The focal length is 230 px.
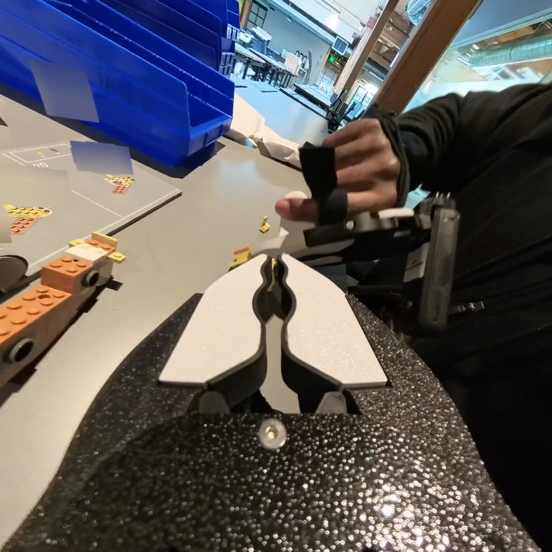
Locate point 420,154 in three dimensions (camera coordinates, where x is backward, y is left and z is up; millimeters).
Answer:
(-294, -183, 154)

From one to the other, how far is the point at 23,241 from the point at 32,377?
0.325 feet

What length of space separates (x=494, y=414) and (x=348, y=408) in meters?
0.201

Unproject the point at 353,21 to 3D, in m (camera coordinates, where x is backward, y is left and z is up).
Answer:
(-4.442, -1.481, 4.883)

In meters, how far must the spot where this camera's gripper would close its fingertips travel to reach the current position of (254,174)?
0.350

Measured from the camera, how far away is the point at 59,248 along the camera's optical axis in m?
0.170

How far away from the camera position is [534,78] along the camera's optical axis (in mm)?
2768

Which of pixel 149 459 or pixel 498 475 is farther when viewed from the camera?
pixel 498 475

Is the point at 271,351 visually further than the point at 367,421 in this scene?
Yes

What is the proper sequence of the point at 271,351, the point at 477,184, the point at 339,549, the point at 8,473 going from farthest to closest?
the point at 477,184, the point at 271,351, the point at 8,473, the point at 339,549

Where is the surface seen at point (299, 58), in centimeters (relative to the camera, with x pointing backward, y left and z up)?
(-485.4, -49.7, 455.8)

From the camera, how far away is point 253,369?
2.75 inches

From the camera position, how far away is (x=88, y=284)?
0.144 metres

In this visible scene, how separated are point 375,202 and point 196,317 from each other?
181mm

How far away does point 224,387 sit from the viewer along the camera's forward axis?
2.56 inches

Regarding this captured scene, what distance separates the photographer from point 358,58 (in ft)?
13.703

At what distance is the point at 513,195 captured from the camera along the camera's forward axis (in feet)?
0.763

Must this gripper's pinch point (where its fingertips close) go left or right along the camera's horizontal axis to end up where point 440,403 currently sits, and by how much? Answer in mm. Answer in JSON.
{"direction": "right", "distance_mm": 42}

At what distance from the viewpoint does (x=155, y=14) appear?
19.59 inches

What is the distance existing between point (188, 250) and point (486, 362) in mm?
277

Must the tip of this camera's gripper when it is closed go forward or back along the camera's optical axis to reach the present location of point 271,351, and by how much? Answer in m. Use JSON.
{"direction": "forward", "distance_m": 0.054}

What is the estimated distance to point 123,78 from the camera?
259 mm

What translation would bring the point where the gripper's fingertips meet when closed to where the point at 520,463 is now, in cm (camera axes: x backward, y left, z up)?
(-1.6, -16.9, -14.0)

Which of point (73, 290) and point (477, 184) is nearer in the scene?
point (73, 290)

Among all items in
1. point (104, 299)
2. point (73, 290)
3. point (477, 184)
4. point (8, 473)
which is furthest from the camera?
point (477, 184)

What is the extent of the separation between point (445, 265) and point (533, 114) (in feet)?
0.848

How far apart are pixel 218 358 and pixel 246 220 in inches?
10.66
